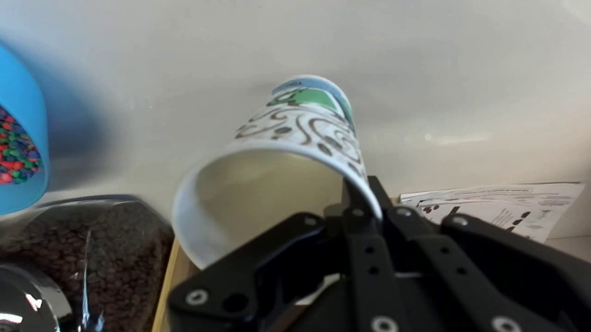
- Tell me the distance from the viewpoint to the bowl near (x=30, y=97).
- Approximately 23.8 cm.
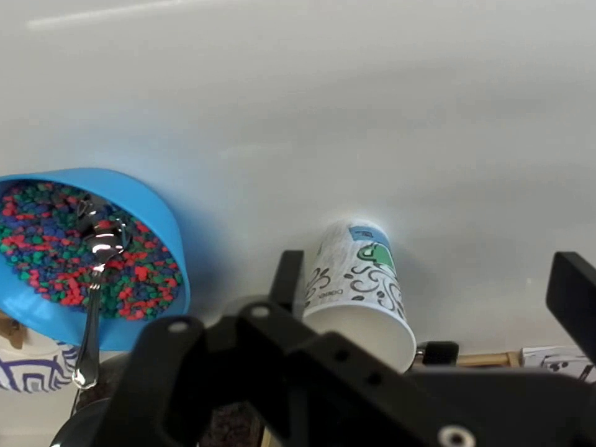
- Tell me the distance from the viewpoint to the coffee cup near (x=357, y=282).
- Approximately 30.3 cm.
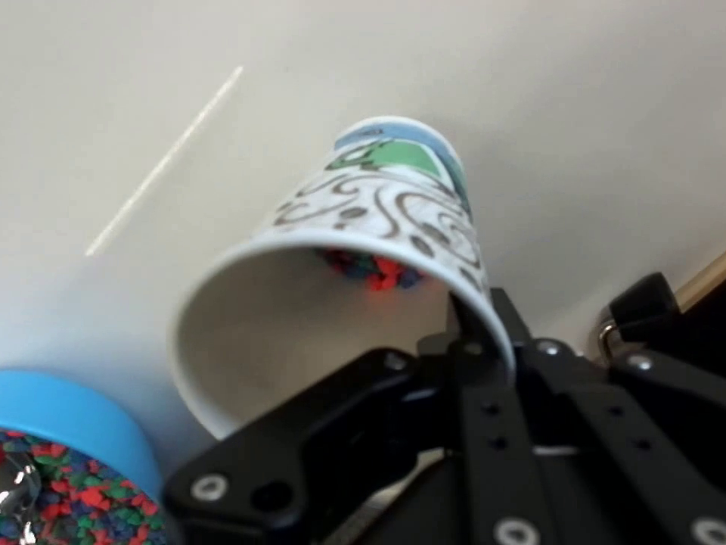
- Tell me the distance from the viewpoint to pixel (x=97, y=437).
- Approximately 23.4 cm.
